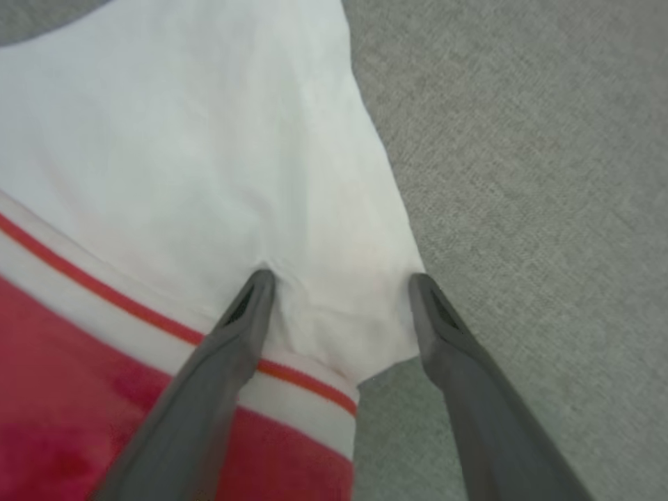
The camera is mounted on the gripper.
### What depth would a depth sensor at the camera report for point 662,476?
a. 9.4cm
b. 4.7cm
a.

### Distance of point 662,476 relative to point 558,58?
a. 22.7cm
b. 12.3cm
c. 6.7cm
b.

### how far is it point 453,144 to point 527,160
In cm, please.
2.1cm

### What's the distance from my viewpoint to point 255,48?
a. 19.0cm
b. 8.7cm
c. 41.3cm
b.

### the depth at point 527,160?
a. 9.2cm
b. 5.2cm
a.

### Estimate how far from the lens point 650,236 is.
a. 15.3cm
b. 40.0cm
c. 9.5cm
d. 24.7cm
c.

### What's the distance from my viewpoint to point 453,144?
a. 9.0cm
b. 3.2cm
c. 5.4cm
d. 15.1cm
a.

